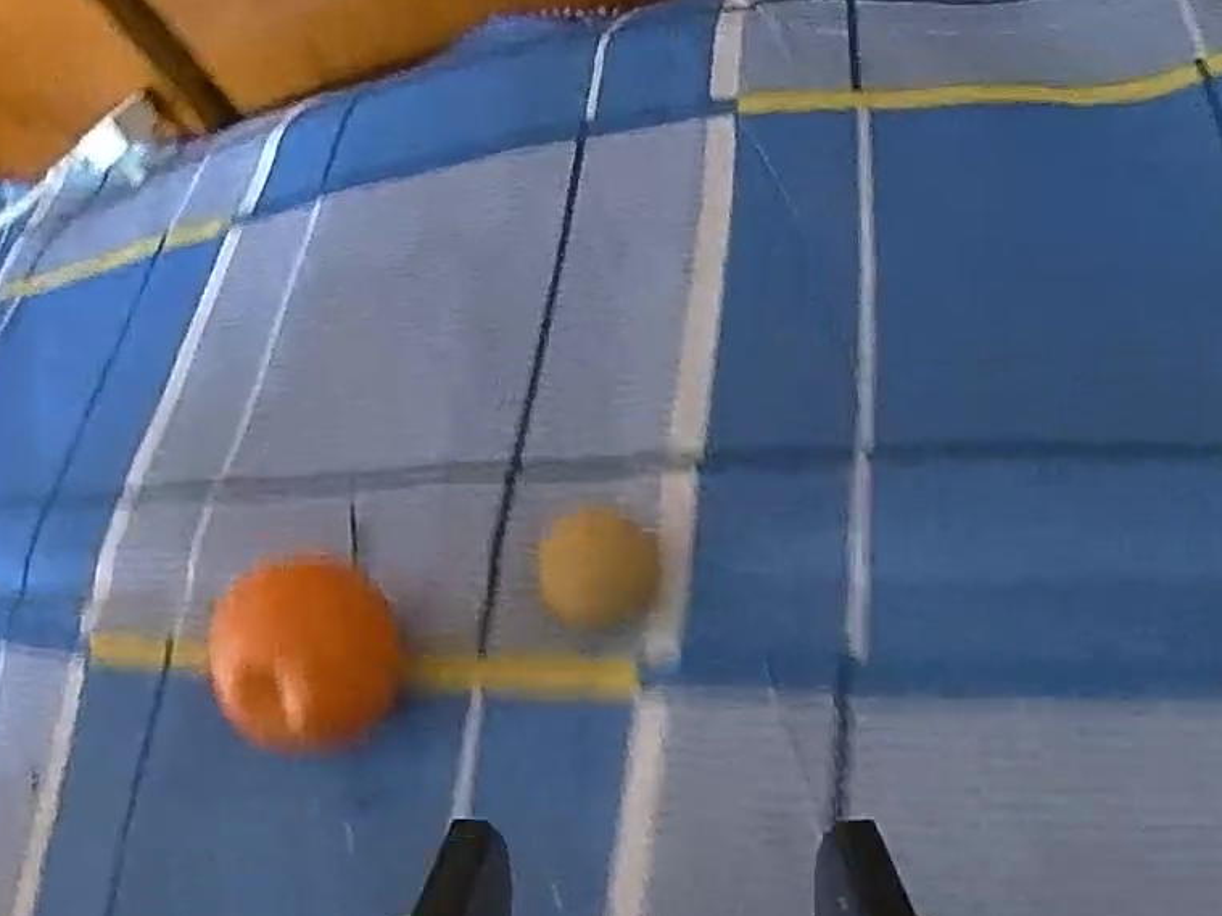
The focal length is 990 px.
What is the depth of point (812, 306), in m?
0.21
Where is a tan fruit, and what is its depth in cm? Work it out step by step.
Position in the image: (598, 565)
Opposite edges: (598, 506), (598, 635)
Size in the image = 635 - 506 = 129 px
Actual size ~ 2.5 cm
Distance from the camera = focal length * actual size / size in the image = 990 * 2.5 / 129 = 19.2 cm
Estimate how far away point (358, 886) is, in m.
0.19
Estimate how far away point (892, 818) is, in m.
0.17
